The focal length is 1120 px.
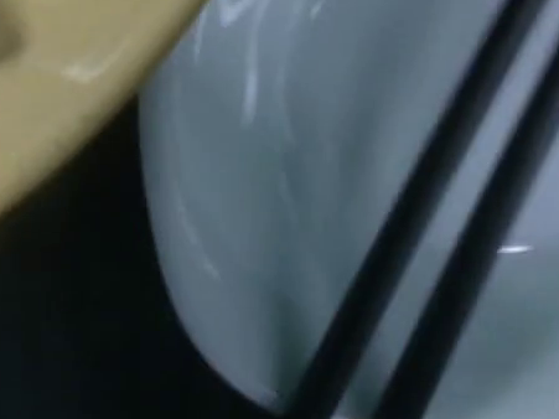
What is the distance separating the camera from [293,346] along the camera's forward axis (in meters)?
0.200

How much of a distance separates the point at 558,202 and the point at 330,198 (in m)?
0.042

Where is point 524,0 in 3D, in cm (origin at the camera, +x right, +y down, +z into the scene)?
(4.2, -3.5, 19.0)

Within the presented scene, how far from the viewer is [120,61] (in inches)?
4.76

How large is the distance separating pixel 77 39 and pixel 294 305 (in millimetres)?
87

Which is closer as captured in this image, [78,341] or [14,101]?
[14,101]

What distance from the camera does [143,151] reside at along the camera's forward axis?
192mm

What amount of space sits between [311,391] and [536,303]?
0.045m

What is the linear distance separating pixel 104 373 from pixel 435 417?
0.066m

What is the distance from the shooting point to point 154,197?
19.0 cm

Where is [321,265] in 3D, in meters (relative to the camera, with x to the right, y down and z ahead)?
(0.008, 0.010, 0.206)

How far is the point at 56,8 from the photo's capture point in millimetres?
131

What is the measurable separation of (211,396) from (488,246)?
66 mm

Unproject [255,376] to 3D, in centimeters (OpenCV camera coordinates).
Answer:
(-0.4, 2.9, 19.4)

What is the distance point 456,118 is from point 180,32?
3.36 inches

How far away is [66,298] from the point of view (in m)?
0.217

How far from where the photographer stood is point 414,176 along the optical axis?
19.8 centimetres

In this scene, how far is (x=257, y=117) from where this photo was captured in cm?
19.8

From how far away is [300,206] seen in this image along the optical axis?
0.668 ft
